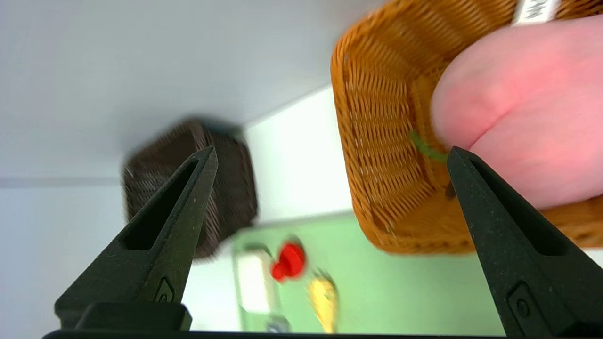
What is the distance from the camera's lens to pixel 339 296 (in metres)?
0.383

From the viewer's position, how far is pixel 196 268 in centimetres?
60.7

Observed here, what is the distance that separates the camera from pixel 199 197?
0.106 m

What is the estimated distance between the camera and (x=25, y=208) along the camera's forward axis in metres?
0.639

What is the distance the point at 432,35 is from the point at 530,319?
0.833 ft

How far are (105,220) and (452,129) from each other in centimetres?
82.0

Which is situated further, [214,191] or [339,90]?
[214,191]

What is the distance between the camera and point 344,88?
26.9 cm

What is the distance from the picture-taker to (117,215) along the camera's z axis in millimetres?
782

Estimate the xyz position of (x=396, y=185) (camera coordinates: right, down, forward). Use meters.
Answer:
(0.087, 0.011, 0.289)

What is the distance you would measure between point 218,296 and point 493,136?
1.672 ft

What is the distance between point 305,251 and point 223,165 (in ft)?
0.552

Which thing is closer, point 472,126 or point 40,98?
point 472,126

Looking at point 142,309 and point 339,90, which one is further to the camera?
point 339,90

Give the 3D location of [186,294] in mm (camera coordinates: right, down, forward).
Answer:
(-239, 247, 621)

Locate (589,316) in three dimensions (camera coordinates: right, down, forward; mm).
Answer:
(59, 30, 63)

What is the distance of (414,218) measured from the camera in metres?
0.265

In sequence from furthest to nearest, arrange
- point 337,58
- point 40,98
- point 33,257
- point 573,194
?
point 33,257 → point 40,98 → point 337,58 → point 573,194

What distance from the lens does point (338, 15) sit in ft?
0.865

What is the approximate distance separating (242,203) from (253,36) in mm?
253

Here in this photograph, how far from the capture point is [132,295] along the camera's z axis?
6.6cm

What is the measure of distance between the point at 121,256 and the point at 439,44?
29.8cm

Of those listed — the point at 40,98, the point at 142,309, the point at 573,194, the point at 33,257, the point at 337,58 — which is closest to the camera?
the point at 142,309
